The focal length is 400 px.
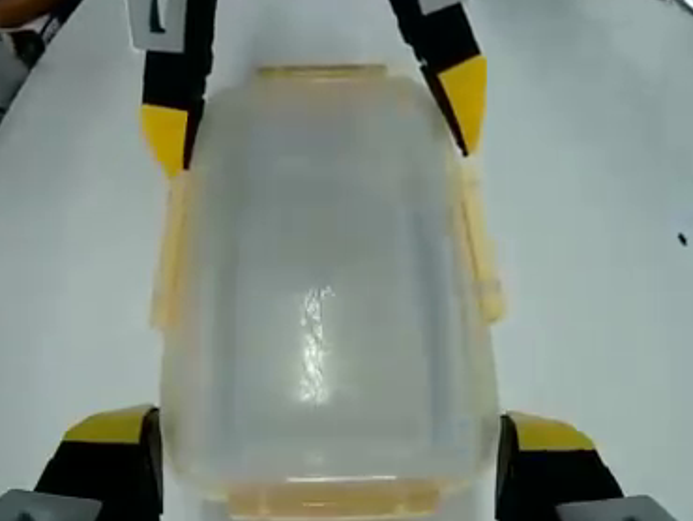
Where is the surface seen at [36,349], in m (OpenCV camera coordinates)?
(-0.182, 0.055, 0.178)

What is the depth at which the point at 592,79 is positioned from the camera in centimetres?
29.5

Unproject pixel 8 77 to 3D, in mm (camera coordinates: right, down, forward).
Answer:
(-348, -187, 266)

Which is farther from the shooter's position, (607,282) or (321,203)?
(607,282)

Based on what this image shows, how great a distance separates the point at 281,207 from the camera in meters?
0.142

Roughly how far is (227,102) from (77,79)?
0.243 m

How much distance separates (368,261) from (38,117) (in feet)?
1.069

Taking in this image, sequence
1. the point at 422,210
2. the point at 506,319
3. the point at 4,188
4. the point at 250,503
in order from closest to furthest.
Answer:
the point at 250,503, the point at 422,210, the point at 506,319, the point at 4,188

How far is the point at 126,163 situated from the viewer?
9.12 inches

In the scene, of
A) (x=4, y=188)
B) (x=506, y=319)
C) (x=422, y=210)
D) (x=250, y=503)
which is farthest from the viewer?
(x=4, y=188)

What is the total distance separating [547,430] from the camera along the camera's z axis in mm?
94

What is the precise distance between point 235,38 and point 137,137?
0.125m

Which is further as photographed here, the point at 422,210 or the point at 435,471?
the point at 422,210

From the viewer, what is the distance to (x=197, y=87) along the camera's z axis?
0.129m

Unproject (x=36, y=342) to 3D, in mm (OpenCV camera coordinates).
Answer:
(-183, 51, 180)

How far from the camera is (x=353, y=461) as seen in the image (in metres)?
0.122

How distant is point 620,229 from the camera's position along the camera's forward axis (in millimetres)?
227

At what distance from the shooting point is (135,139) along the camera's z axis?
0.788 ft

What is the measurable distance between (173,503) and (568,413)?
8.12 inches

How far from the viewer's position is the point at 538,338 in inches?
7.70

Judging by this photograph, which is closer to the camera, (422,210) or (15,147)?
(422,210)

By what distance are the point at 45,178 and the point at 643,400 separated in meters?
0.430

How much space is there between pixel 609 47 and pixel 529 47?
137mm
